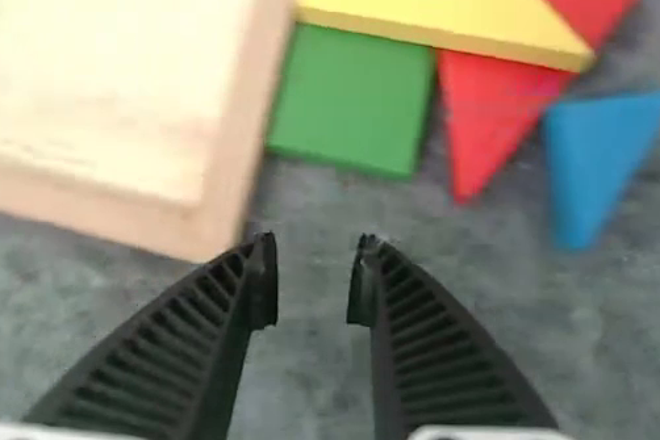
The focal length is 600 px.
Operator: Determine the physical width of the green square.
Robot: 0.037 m
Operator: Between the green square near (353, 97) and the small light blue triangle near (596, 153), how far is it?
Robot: 0.059 m
